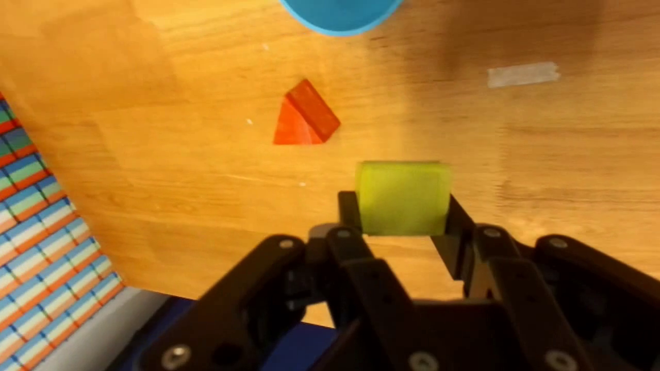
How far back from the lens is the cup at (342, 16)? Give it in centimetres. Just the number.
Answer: 22.7
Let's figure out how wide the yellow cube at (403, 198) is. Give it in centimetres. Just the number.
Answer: 3.6
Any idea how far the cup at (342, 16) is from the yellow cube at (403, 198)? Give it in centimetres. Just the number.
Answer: 13.4
